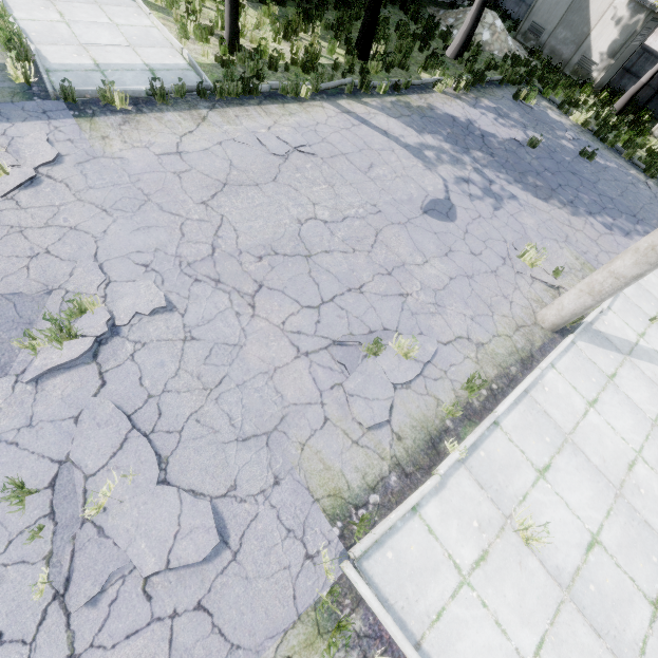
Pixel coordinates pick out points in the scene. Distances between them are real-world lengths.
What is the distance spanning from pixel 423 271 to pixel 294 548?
5095mm

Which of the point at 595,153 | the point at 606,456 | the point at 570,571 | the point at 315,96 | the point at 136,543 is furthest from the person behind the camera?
the point at 595,153

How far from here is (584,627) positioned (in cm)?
408

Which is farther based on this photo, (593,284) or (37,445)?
(593,284)

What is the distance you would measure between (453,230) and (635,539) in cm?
618

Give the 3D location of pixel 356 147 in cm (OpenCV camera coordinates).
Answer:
(68, -449, 835)

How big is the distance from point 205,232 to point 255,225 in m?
0.87

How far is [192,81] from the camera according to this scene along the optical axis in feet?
25.7

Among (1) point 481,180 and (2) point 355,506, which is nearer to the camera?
(2) point 355,506

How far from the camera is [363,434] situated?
4578mm

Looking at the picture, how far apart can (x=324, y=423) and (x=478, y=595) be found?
266 cm

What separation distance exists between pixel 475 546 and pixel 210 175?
7249 millimetres

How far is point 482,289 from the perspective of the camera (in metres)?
6.85

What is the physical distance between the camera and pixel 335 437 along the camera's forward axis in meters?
4.45

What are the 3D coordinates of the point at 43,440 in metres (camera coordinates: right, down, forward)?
(-3.00, 1.18, 3.57)

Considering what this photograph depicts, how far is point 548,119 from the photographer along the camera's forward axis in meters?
13.5

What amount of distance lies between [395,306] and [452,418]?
6.77 ft

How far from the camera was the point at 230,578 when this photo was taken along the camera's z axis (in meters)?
3.41

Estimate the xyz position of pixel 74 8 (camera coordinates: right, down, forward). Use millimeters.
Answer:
(-6041, -7598, 8041)

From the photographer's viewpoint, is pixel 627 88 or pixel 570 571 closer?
pixel 570 571

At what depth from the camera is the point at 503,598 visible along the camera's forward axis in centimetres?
401

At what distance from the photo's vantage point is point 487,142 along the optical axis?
10.7 meters

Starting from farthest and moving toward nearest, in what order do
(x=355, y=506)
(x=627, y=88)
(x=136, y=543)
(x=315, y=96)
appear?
(x=627, y=88) → (x=315, y=96) → (x=355, y=506) → (x=136, y=543)
